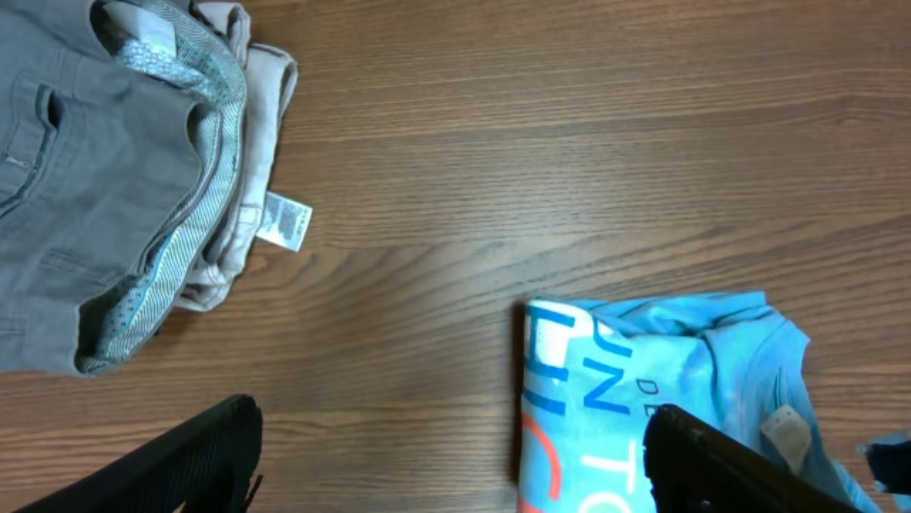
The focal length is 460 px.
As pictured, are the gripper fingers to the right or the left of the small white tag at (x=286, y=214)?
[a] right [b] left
a
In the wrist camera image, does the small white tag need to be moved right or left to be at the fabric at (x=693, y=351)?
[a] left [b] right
b
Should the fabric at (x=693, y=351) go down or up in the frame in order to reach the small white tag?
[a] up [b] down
a
